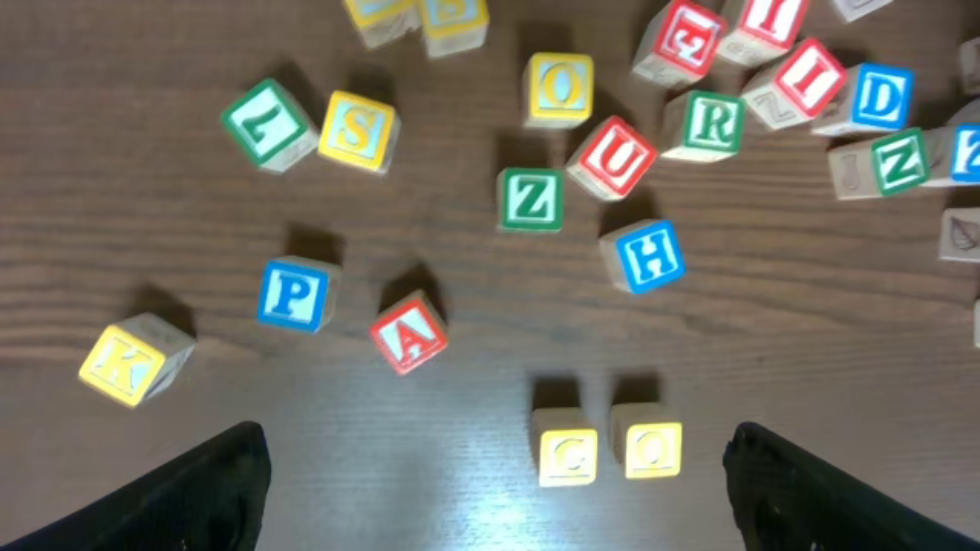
If this photo were printed on thin paper and viewed through the back against a light, would the yellow block at (124, 361) appear to the right or left of the yellow cube at (362, 124)?
Answer: right
To swap the places of the yellow block at (124, 361) and the yellow cube at (362, 124), which way in the image must the yellow cube at (362, 124) move, right or left?
Answer: left
